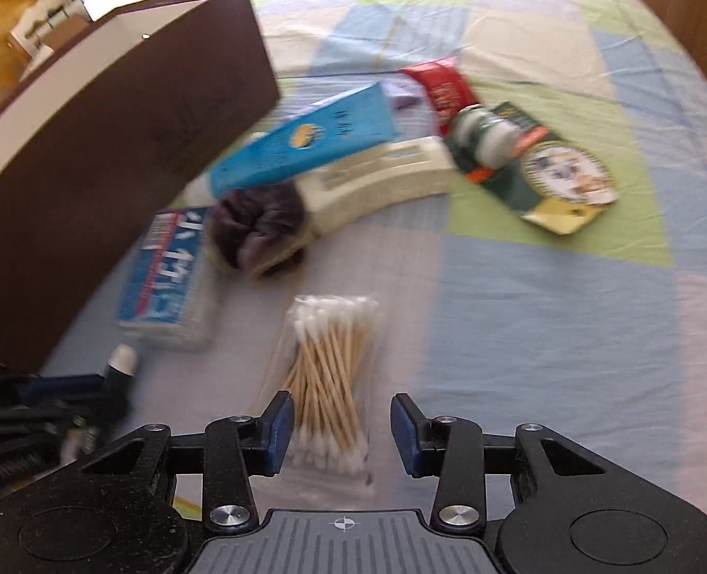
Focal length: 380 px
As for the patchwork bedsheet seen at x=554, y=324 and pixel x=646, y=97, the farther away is pixel x=646, y=97.
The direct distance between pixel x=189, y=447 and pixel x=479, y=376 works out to 137mm.
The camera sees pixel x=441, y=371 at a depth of 180mm.
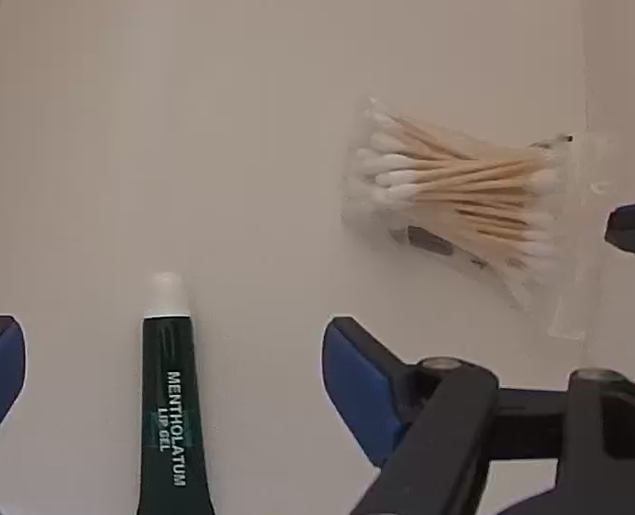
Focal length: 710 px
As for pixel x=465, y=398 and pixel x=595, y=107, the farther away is pixel x=595, y=107.
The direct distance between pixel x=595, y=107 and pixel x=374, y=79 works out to 89mm.
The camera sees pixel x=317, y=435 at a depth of 232mm.
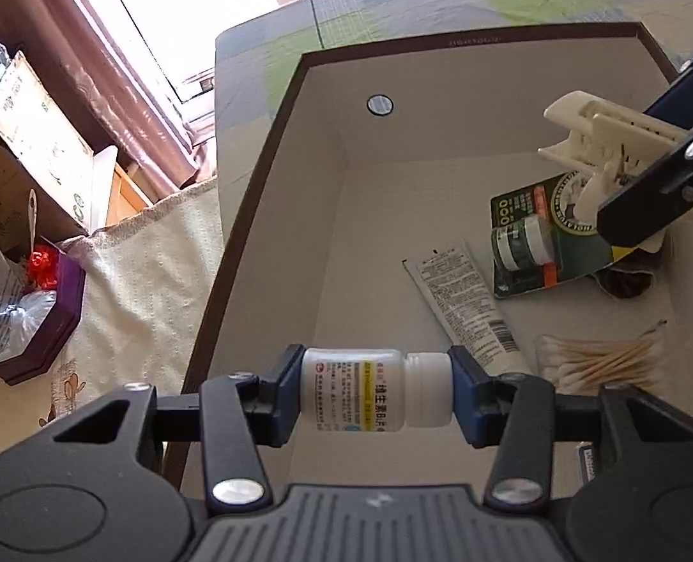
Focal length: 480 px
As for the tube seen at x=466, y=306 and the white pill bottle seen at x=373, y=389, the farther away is the tube.
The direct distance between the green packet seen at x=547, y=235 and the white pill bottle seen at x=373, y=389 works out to 197mm.
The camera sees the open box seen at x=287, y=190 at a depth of 285mm.
